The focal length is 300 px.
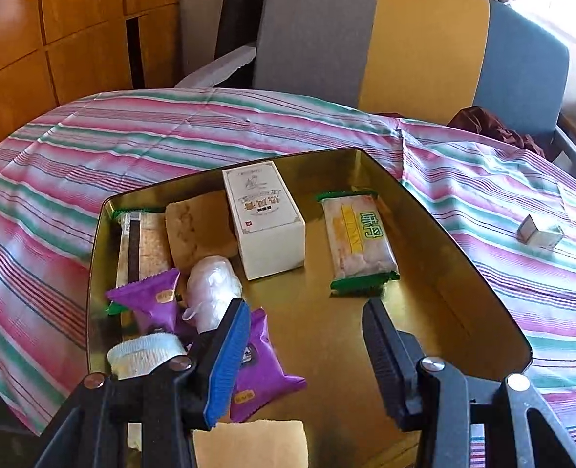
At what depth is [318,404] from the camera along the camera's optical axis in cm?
18.7

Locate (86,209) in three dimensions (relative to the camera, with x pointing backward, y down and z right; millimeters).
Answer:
(-313, -29, -253)

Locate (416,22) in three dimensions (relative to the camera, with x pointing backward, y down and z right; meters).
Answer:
(-0.708, -0.667, 0.398)

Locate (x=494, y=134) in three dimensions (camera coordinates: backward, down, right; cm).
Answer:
(-58.2, -24.4, 50.6)

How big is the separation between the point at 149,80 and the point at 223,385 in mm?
1308

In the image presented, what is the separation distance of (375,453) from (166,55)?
145.5 cm

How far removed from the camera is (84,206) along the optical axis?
31.6 centimetres

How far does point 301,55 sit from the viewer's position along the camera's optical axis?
0.877m

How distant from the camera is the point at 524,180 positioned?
407 mm

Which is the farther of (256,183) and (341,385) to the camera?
(256,183)

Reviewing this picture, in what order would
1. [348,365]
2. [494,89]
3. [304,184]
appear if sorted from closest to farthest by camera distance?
[348,365]
[304,184]
[494,89]

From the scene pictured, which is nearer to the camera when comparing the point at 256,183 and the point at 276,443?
the point at 276,443

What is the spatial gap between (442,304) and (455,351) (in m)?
0.046

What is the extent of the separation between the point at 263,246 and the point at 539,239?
352mm

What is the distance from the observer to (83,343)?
0.201 m

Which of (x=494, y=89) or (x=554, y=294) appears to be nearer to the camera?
(x=554, y=294)

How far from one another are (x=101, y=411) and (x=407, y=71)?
1.033 m

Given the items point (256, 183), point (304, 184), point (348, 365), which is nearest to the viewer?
point (348, 365)

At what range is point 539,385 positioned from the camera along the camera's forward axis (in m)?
0.174

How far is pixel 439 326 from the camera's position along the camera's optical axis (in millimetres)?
225

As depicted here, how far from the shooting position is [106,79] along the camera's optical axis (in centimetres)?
83.4

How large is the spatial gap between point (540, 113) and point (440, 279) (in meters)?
1.007

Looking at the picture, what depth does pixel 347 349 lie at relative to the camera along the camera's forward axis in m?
0.216
